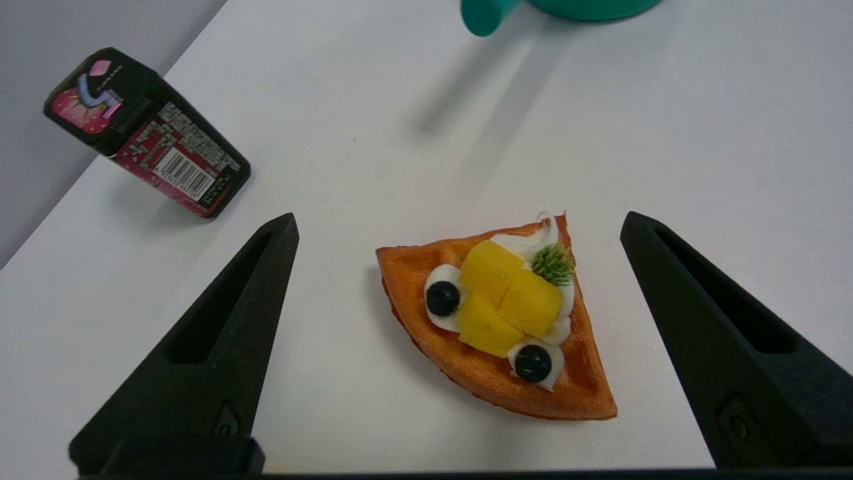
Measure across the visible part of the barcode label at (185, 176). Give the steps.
Real size ~ 2.8 cm
Endpoints: (162, 158), (205, 191)
Size in the image = sqrt((205 - 162)**2 + (191 - 158)**2) = 54 px
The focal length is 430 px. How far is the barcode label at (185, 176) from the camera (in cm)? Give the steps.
Distance = focal length * real size / size in the image = 430 * 2.8 / 54 = 22.3 cm
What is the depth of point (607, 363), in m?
0.18
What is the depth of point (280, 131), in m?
0.26
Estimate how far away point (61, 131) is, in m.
0.26
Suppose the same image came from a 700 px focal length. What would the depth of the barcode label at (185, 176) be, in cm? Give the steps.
Distance = focal length * real size / size in the image = 700 * 2.8 / 54 = 36.3 cm
